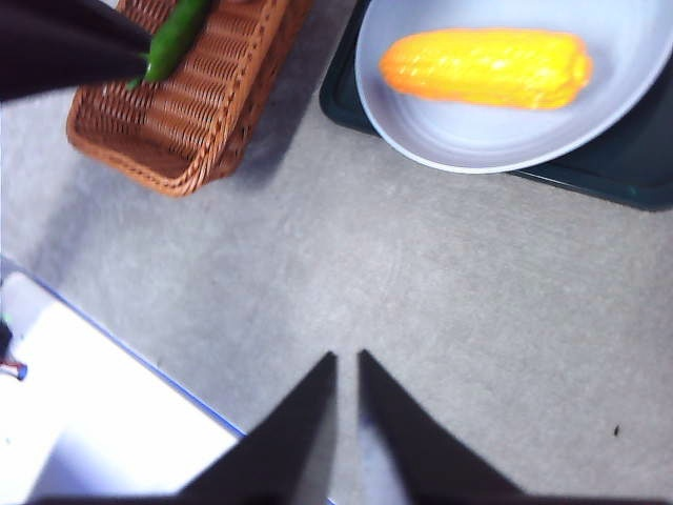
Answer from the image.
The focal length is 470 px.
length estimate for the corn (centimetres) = 13.4
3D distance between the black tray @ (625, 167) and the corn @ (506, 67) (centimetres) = 9.1
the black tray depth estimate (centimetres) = 27.8
